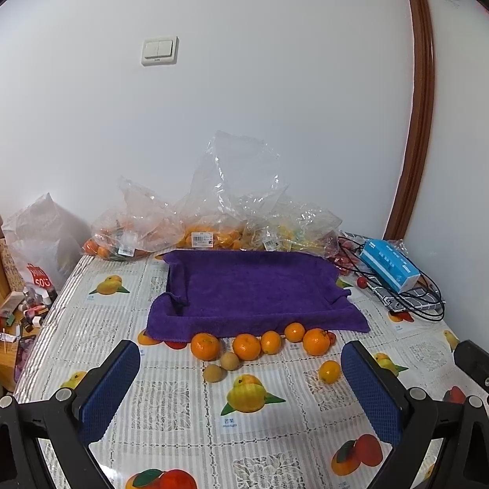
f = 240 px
Prompt: Which vertical edge of the picture, left or right, is furthest from the blue box at [397, 271]?
Options: right | left
Response: left

Prompt: Which way does the blue box at [397, 271] travel if it's shoved outward, away from the photo's middle, right or left?
Options: right | left
Response: right

